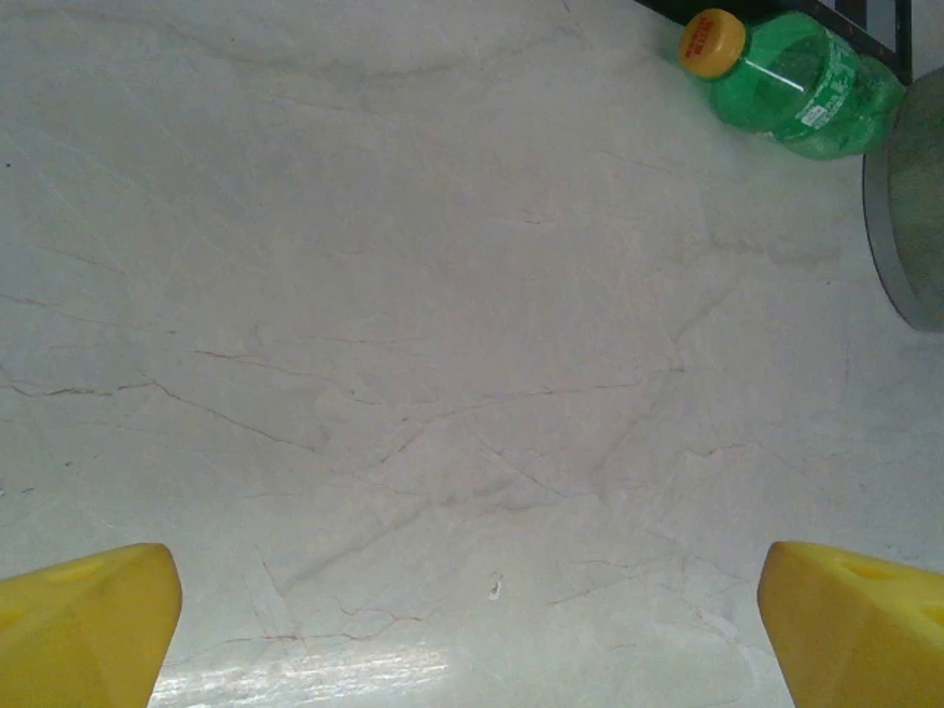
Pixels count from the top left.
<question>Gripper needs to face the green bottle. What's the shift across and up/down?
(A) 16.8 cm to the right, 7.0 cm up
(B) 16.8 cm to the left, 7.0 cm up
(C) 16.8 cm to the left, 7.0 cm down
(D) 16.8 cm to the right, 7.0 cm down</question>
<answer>(A) 16.8 cm to the right, 7.0 cm up</answer>
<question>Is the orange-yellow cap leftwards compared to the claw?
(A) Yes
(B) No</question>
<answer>(B) No</answer>
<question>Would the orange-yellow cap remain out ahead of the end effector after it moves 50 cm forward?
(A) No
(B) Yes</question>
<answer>(A) No</answer>
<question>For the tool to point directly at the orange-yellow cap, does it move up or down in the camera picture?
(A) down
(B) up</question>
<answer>(B) up</answer>
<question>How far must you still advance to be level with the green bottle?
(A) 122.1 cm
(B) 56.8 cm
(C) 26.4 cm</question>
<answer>(C) 26.4 cm</answer>
